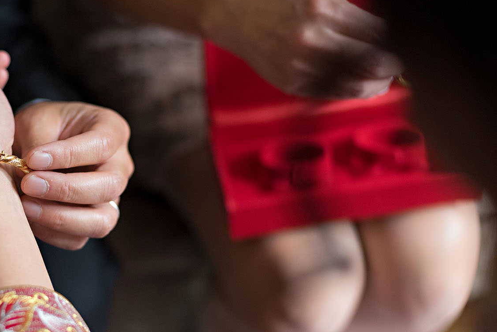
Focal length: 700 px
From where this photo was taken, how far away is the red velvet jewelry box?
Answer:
Around 63.0 centimeters
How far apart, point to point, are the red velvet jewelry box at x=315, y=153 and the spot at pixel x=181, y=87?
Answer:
Around 18.4 centimeters
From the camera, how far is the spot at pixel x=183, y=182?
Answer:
Around 72.6 centimeters
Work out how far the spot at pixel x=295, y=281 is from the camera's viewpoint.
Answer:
Around 66.3 centimeters
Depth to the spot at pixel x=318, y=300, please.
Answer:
Around 67.0 centimeters
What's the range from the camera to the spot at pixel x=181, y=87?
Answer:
Around 74.4 centimeters
